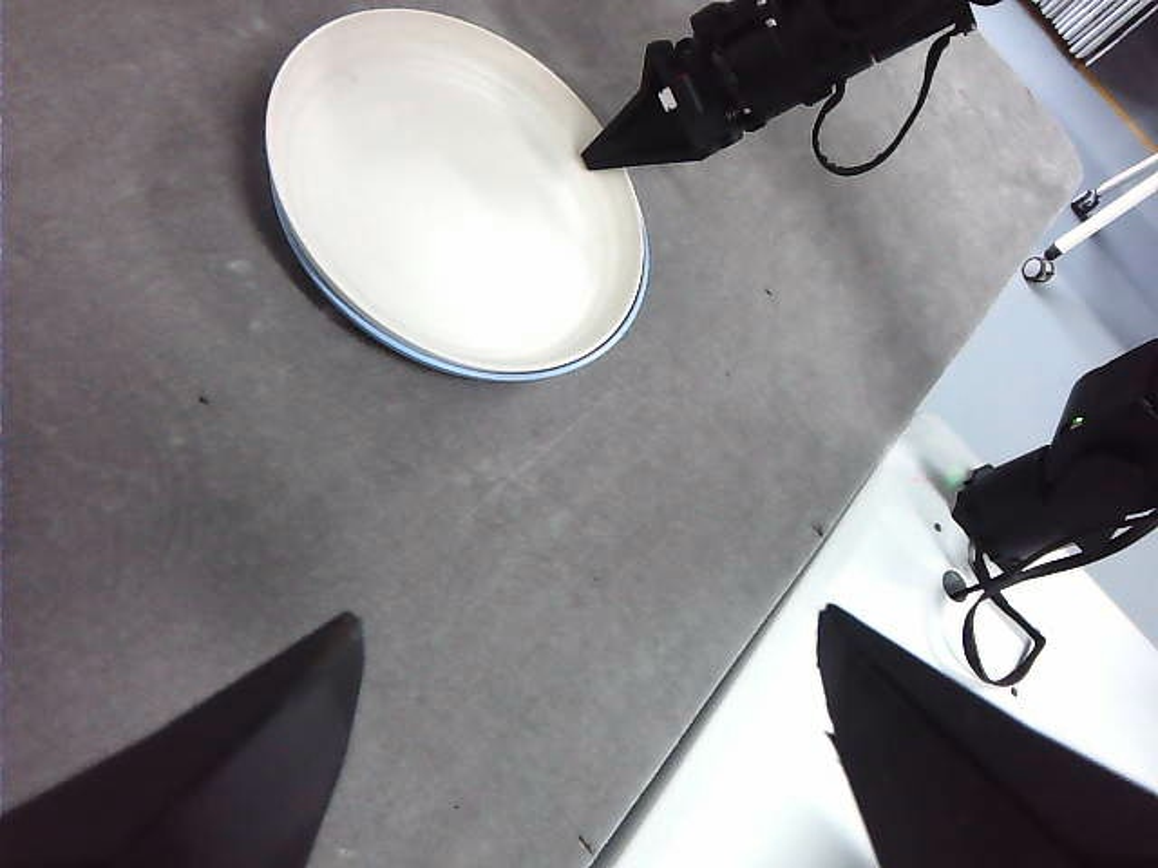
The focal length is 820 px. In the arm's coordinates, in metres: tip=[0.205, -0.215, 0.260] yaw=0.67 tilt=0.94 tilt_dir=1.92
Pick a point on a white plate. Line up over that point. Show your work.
White plate: at (444, 208)
Spot straight below the gripper: (344, 798)
Offset right in the picture ≈ 0.008 m
Offset up in the picture ≈ 0.288 m
Picture right, in the arm's axes = (cos(yaw), sin(yaw)) = (cos(0.67), sin(0.67)) = (0.784, 0.621)
Picture up, in the arm's axes = (-sin(yaw), cos(yaw)) = (-0.621, 0.784)
Move = offset right × picture right + offset up × picture up = 0.008 × (0.784, 0.621) + 0.288 × (-0.621, 0.784) = (-0.173, 0.231) m
Target = tip + move = (0.205, -0.215) + (-0.173, 0.231) = (0.032, 0.016) m
Length of the move = √((-0.173)² + 0.231²) = 0.289 m
Lined up before the move (within 0.02 m)? 0.289 ≥ 0.02, so no
